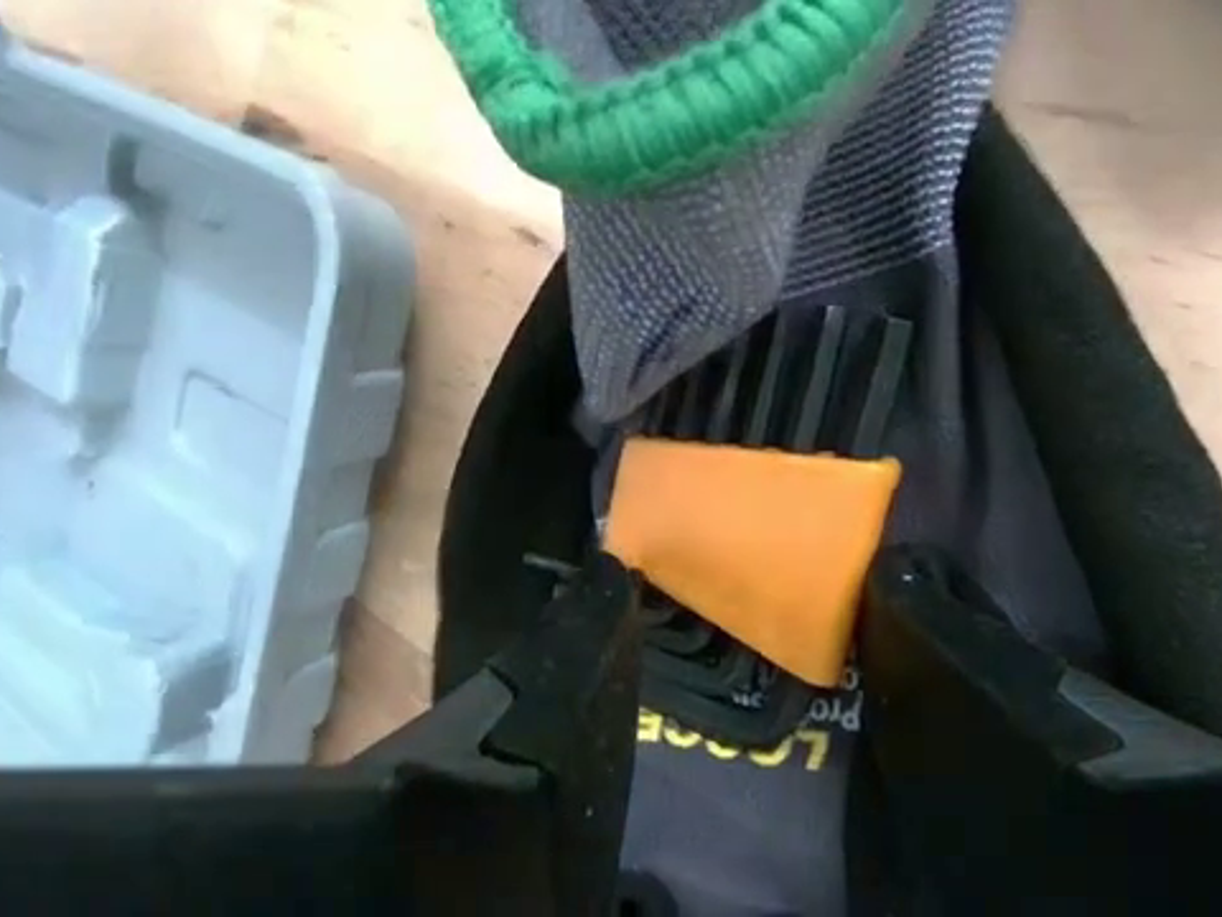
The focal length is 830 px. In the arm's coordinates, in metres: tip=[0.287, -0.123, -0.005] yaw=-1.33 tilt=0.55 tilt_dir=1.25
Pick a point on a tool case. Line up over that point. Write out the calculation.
Tool case: pixel (44, 485)
Spot straight below the gripper: (764, 600)
Gap right in the picture ~ -0.158 m
Gap up in the picture ~ 0.008 m
Picture right, in the arm's axes = (cos(yaw), sin(yaw)) = (cos(-1.33), sin(-1.33)) = (0.238, -0.971)
Picture up, in the arm's axes = (-sin(yaw), cos(yaw)) = (0.971, 0.238)
Move = gap right * picture right + gap up * picture up = -0.158 * (0.238, -0.971) + 0.008 * (0.971, 0.238) = (-0.030, 0.155) m
Goal = tip + move = (0.287, -0.123) + (-0.030, 0.155) = (0.257, 0.032) m
Length of the move = sqrt((-0.030)**2 + 0.155**2) = 0.158 m
Lined up to begin with (within 0.02 m)? 0.158 >= 0.02, so no
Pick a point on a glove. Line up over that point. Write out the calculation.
Glove: pixel (757, 306)
Spot straight below the gripper: (764, 600)
Gap right in the picture ~ 0.005 m
Gap up in the picture ~ 0.037 m
Picture right, in the arm's axes = (cos(yaw), sin(yaw)) = (cos(-1.33), sin(-1.33)) = (0.238, -0.971)
Picture up, in the arm's axes = (-sin(yaw), cos(yaw)) = (0.971, 0.238)
Move = gap right * picture right + gap up * picture up = 0.005 * (0.238, -0.971) + 0.037 * (0.971, 0.238) = (0.037, 0.004) m
Goal = tip + move = (0.287, -0.123) + (0.037, 0.004) = (0.324, -0.119) m
Length of the move = sqrt(0.037**2 + 0.004**2) = 0.037 m
Lined up to begin with (within 0.02 m)? 0.037 >= 0.02, so no
